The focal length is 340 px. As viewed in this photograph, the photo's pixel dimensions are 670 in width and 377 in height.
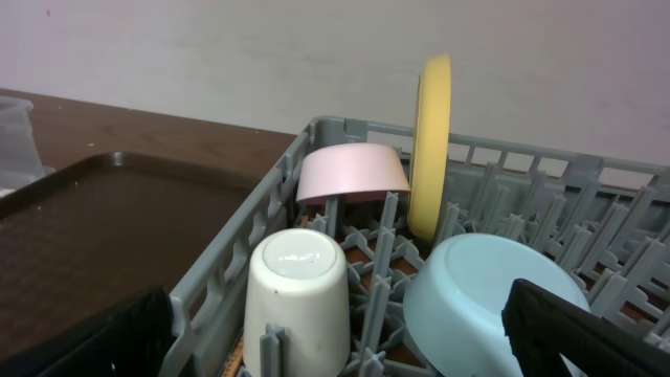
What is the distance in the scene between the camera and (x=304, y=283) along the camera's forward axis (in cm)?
18.6

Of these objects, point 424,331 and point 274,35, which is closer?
point 424,331

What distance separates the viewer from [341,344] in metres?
0.221

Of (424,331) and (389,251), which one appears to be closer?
(424,331)

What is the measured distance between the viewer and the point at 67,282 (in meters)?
0.300

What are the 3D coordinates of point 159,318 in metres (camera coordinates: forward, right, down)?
(0.090, -0.046, 0.035)

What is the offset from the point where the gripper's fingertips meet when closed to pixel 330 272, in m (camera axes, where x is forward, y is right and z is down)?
(0.100, -0.001, 0.014)

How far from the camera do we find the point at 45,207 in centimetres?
38.7

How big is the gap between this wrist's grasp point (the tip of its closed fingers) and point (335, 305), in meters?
0.109

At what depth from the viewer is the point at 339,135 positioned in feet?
1.474

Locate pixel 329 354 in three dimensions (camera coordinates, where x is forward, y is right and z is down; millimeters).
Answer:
(210, -2, 104)

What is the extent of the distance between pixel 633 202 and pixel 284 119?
1.672ft

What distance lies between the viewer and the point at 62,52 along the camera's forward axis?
2.180 feet

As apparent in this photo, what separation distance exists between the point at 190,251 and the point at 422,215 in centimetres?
23.4

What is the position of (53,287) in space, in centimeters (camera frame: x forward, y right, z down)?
(29.5, -24.4, 8.8)

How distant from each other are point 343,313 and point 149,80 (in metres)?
0.634

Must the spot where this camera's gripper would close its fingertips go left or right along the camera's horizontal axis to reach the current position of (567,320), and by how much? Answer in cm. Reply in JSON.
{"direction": "right", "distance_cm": 5.0}

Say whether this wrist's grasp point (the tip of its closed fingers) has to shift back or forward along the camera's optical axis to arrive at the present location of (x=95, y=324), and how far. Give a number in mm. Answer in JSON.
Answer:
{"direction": "back", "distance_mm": 26}

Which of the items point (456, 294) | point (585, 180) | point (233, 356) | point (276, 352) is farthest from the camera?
point (585, 180)

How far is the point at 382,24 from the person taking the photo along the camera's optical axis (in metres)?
0.517

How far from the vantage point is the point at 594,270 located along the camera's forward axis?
0.360 meters

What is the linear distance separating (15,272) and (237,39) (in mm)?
443

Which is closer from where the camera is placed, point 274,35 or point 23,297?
point 23,297

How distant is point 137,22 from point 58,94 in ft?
0.914

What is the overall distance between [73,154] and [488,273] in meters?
0.580

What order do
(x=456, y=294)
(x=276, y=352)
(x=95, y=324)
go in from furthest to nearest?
1. (x=456, y=294)
2. (x=276, y=352)
3. (x=95, y=324)

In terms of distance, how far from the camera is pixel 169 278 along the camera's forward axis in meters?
0.315
